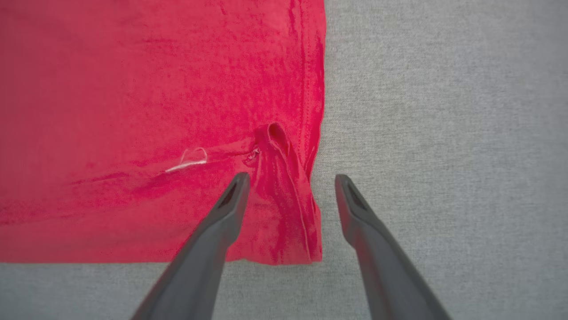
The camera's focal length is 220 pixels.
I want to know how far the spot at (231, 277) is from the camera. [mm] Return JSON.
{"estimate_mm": 135}

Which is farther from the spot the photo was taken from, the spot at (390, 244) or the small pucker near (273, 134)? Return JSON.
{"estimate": "small pucker near (273, 134)"}

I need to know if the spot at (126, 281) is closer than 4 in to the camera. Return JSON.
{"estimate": false}

